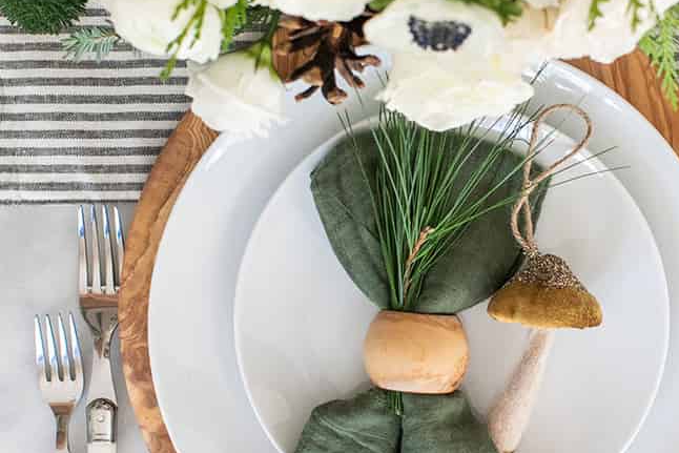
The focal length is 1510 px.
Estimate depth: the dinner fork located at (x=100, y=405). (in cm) 74.8 centimeters
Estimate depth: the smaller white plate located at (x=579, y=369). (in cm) 74.0 centimeters
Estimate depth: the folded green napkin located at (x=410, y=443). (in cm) 71.4 centimeters
